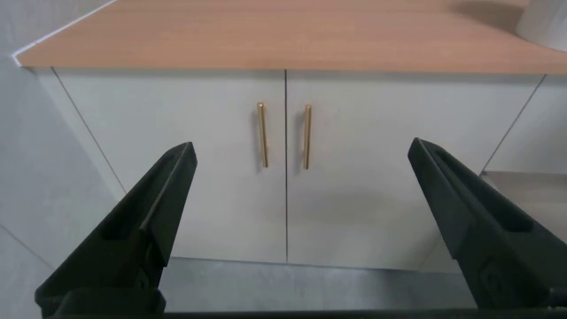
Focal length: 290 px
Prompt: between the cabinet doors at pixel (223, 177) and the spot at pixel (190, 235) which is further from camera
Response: the spot at pixel (190, 235)

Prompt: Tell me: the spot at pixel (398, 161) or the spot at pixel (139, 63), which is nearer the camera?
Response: the spot at pixel (139, 63)

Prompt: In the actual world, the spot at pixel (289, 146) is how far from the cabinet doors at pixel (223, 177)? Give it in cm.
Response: 15.6 cm

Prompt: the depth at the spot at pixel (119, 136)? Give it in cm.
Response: 52.0 cm

